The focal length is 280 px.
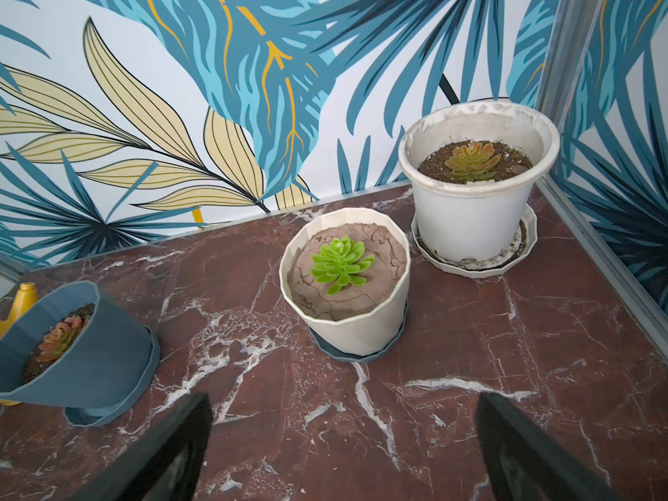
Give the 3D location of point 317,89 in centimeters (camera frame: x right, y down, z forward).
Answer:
(-2.5, -23.8, 44.2)

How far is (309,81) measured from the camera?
434 mm

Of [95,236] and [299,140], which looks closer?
[299,140]

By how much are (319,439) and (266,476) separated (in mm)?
65

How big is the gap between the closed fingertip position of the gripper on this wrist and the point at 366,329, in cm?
17.6

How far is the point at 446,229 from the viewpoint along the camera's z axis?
0.348 metres

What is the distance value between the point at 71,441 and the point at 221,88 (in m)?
0.513

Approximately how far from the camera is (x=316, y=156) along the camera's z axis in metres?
0.522

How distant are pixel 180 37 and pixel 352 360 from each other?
469 mm

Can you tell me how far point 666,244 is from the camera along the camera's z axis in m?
0.312

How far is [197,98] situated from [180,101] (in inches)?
1.15

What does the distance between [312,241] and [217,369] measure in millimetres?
222

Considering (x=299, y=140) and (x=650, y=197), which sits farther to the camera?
(x=299, y=140)

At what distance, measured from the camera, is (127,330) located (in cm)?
38.7

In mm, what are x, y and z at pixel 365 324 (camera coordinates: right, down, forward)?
(30, 63, 259)

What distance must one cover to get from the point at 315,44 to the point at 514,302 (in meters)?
0.422

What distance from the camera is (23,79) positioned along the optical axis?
16.82 inches

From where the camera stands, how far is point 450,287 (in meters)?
0.378

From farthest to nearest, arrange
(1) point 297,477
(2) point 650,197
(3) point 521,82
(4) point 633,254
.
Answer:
(3) point 521,82
(4) point 633,254
(2) point 650,197
(1) point 297,477

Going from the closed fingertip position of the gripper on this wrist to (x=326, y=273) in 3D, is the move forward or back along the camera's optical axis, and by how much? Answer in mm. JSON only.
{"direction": "forward", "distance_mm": 194}

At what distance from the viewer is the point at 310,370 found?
363 millimetres

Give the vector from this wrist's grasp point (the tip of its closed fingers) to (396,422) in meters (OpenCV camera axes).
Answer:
(0.065, 0.123, 0.208)

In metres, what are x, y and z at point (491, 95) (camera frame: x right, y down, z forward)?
(0.260, -0.238, 0.451)

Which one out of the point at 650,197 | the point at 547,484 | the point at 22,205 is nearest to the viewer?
the point at 547,484

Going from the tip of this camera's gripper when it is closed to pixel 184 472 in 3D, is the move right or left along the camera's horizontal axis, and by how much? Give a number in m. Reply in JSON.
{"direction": "left", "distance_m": 0.047}

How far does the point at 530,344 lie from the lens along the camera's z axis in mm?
310

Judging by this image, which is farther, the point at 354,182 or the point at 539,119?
the point at 354,182
